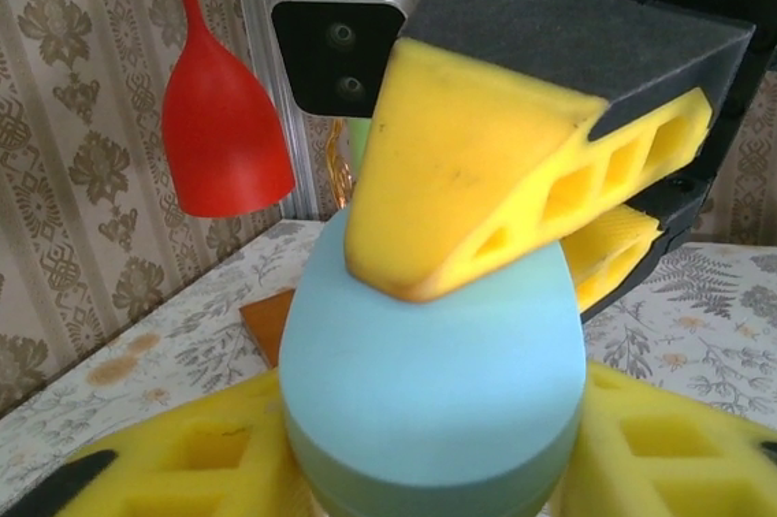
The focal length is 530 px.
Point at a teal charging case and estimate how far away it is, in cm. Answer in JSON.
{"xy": [435, 411], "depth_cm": 6.1}
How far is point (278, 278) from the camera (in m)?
0.612
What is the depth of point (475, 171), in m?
0.072
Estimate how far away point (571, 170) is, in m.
0.074
